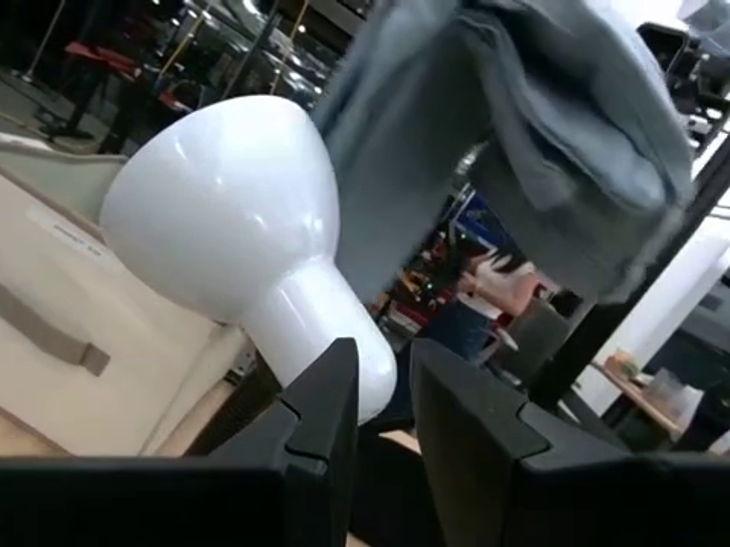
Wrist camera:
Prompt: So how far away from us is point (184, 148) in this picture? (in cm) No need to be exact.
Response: about 21cm

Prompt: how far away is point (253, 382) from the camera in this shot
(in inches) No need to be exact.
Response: about 11in

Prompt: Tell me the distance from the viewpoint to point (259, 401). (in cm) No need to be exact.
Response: about 27cm

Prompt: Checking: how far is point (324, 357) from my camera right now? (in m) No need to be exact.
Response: about 0.09m

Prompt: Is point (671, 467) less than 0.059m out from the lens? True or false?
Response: true

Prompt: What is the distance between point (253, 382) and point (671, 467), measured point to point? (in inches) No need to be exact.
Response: about 10in

